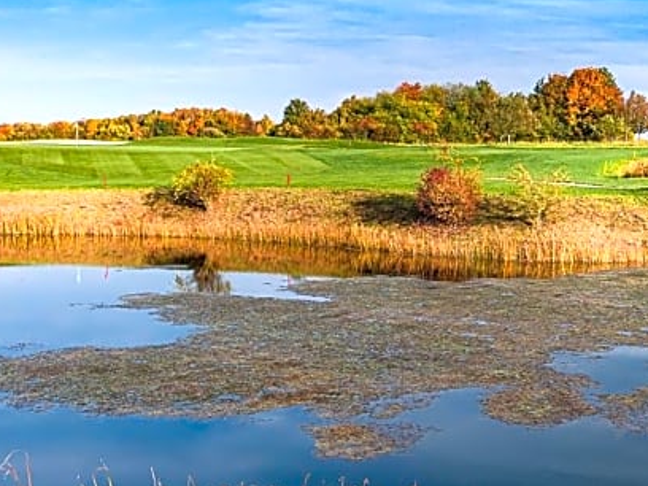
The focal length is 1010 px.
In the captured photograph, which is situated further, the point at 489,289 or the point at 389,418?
the point at 489,289

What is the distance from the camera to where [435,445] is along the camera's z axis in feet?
46.9

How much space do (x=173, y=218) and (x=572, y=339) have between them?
88.1 ft

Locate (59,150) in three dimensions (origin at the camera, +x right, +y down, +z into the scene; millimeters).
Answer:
(-16023, -5713, 64555)

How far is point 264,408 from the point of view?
16443 mm

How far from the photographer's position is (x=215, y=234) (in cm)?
4428

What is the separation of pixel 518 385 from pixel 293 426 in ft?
14.4

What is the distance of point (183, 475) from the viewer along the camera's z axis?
13389 mm

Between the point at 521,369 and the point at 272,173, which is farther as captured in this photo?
the point at 272,173

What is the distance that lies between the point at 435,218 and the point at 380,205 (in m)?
3.84

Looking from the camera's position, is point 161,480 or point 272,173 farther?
point 272,173

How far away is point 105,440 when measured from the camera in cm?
1507

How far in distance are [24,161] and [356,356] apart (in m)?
43.3

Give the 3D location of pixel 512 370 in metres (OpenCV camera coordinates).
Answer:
(3.50, 2.38, 18.61)

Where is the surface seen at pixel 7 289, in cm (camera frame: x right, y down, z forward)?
(-889, 132, 3014)

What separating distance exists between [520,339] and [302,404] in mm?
6527

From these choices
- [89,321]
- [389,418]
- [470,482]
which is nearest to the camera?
[470,482]

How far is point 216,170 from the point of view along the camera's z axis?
150 ft

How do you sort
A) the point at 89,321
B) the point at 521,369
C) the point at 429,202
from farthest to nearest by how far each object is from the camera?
the point at 429,202 → the point at 89,321 → the point at 521,369

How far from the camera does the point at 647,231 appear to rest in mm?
37543

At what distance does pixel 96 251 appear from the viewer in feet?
133

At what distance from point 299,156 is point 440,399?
48935 mm

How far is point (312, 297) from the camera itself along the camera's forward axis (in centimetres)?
2756
